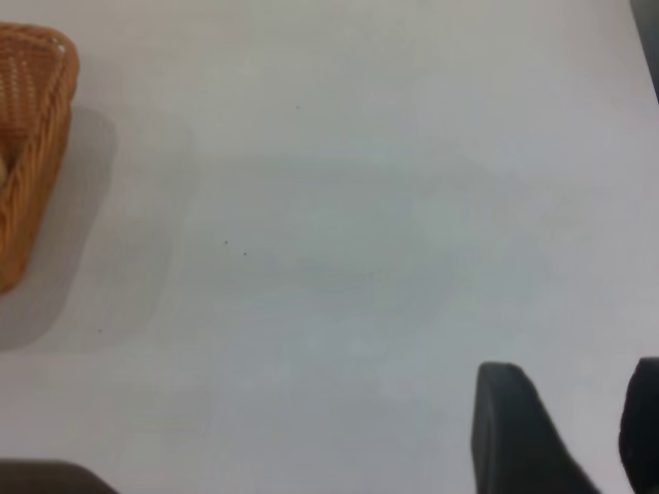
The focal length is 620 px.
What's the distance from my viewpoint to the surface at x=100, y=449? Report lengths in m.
Around 0.377 m.

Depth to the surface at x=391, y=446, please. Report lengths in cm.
The camera is 38.7 cm from the surface at x=391, y=446.

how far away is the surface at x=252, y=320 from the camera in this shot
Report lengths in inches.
The depth is 16.5 in.

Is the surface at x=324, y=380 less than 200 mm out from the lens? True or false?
false

